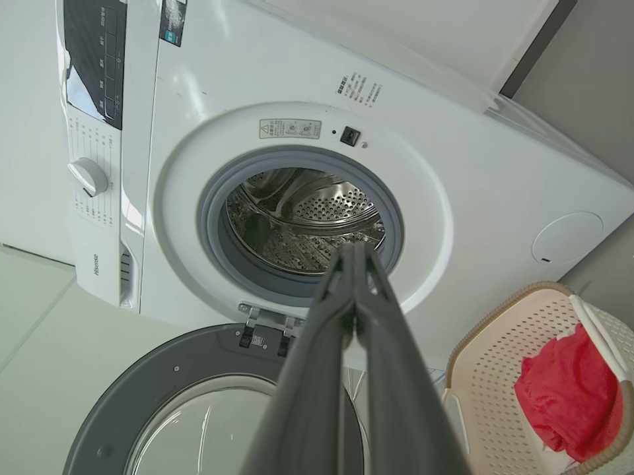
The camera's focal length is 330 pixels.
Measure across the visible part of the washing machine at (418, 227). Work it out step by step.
True size: about 90.3 cm
Endpoints: (71, 235), (621, 223)
Apparent size = sqrt((621 - 71)^2 + (235 - 223)^2) = 550 px
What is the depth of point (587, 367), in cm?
44.3
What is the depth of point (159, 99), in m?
0.397
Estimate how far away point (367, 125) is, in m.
0.428
